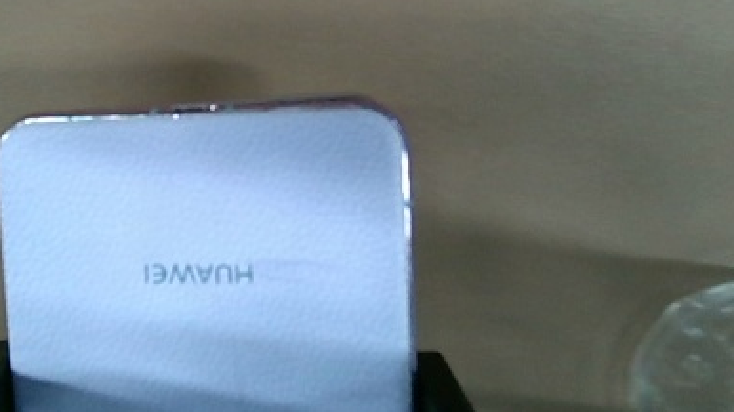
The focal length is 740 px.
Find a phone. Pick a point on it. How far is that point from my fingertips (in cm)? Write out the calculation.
Where the fingertips would meet: at (225, 372), depth: about 16.4 cm
Phone: at (206, 267), depth: about 13.2 cm
Forward = object depth - fingertip depth = 13.2 - 16.4 = -3.2 cm
Right of the fingertips: about -0.1 cm
Down from the fingertips: about -3.0 cm
Distance = sqrt(forward^2 + right^2 + down^2) = sqrt((-3.2)^2 + (-0.1)^2 + (-3.0)^2) = 4.4 cm
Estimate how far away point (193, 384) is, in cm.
13.3
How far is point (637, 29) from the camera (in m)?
0.18
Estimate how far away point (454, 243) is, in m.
0.19
